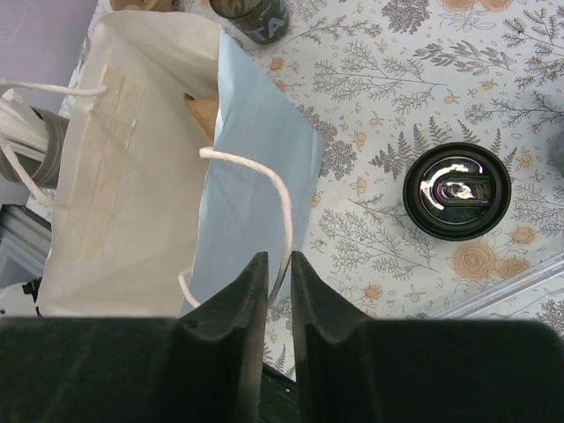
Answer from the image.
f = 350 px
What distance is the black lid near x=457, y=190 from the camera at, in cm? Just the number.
30.1
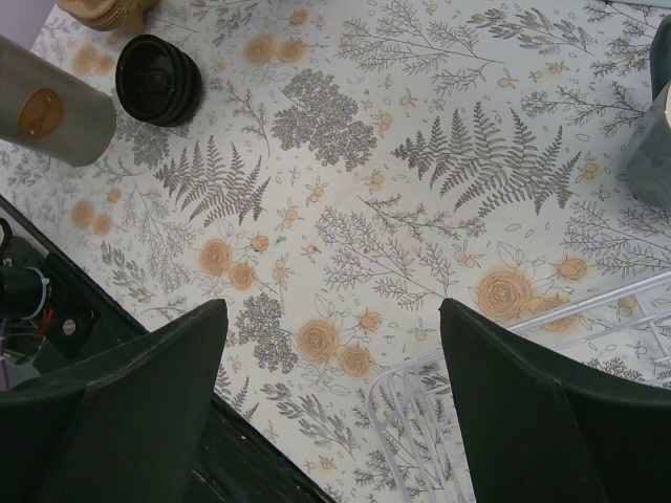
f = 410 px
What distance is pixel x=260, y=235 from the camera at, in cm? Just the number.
42.9
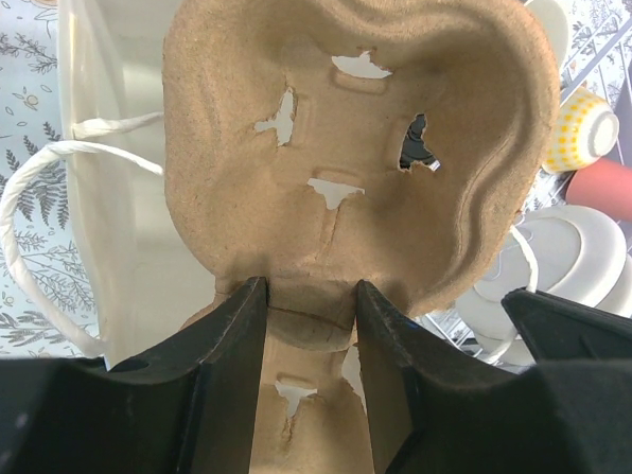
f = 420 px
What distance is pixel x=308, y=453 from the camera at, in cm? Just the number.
16.1
